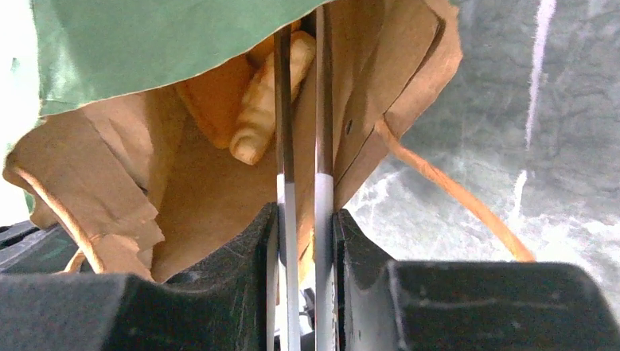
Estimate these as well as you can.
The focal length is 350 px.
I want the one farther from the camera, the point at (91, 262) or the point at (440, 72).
point at (91, 262)
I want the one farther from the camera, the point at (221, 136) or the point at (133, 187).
point at (221, 136)
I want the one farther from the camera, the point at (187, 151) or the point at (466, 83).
point at (187, 151)
